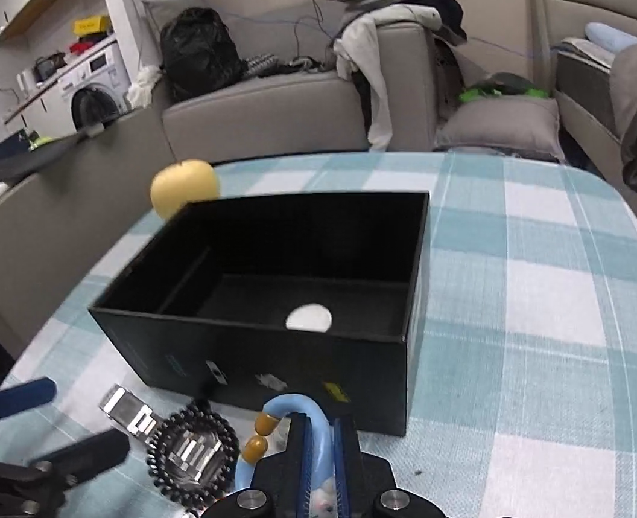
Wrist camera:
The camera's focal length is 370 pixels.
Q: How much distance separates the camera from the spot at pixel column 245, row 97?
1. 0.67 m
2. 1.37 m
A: 2
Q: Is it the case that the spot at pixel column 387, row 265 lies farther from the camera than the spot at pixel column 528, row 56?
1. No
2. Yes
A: 1
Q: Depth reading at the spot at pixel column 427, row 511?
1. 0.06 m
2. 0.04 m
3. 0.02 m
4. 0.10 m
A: 1
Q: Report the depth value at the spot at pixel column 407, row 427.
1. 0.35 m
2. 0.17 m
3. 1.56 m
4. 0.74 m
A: 2
